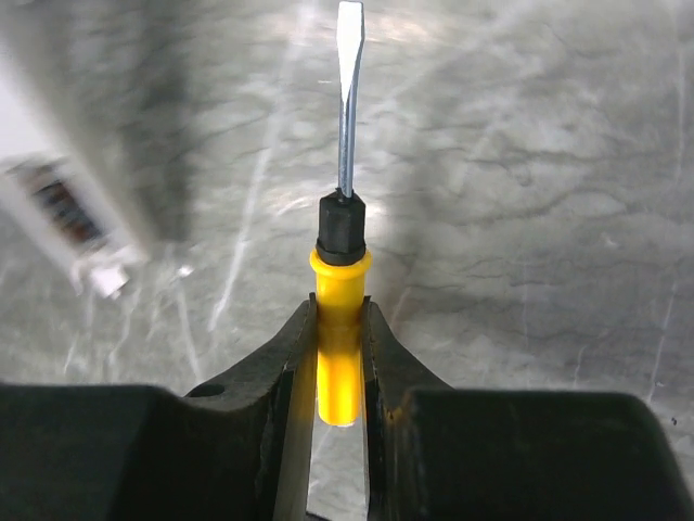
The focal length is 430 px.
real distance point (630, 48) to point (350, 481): 21.3 centimetres
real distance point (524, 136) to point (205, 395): 11.7 centimetres
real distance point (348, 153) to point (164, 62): 11.2 centimetres
